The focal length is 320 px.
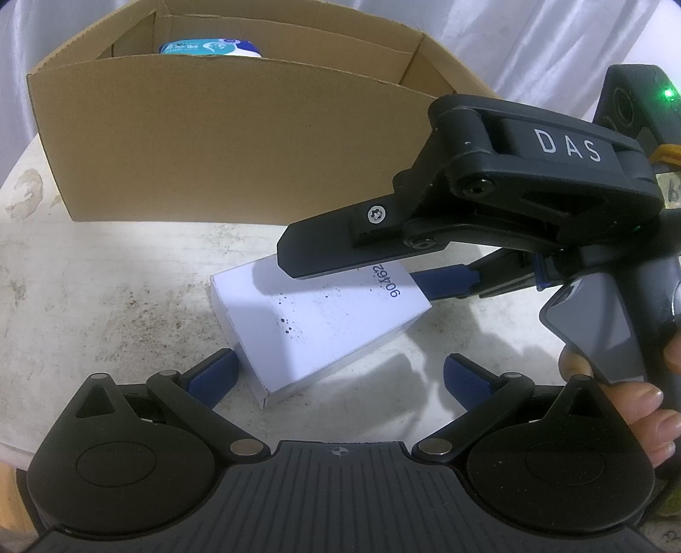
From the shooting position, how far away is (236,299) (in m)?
0.139

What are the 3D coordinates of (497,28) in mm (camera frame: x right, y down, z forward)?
(267, -430, 368)

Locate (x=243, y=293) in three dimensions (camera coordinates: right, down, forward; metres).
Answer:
(-0.044, 0.006, 0.141)

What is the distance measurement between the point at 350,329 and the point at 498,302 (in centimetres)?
16.5

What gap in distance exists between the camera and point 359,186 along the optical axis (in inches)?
7.25

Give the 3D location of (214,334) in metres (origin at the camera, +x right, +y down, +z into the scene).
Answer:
(-0.069, 0.030, 0.163)

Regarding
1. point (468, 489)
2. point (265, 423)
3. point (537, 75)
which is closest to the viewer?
point (468, 489)

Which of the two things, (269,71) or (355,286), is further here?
(355,286)

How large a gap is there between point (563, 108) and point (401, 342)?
2.561 feet

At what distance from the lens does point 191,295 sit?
0.554ft

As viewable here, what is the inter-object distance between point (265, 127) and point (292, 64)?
0.036 meters

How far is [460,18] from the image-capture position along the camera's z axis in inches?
13.62

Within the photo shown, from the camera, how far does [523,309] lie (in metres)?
0.256

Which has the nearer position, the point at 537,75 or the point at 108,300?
the point at 108,300

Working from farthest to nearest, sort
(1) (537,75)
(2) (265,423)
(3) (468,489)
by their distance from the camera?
(1) (537,75)
(2) (265,423)
(3) (468,489)

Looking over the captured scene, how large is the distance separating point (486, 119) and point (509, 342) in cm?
21.6

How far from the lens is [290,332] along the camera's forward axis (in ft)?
0.455

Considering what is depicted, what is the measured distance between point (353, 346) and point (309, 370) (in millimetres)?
24

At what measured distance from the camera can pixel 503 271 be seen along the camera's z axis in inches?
6.07

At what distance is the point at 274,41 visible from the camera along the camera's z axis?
25.5 cm

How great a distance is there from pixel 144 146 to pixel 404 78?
29.6cm

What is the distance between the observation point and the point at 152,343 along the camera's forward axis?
0.149m

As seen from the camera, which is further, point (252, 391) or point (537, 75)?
point (537, 75)
